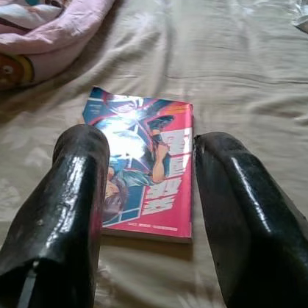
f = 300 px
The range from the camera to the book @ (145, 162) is 34.2 cm.
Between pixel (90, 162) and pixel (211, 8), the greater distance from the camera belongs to pixel (211, 8).
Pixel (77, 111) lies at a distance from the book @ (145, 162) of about 13.1 cm.
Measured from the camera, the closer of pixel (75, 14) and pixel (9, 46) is pixel (9, 46).
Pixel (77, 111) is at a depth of 39.9 cm.
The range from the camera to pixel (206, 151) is 8.9 cm.
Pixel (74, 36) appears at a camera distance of 43.5 cm.
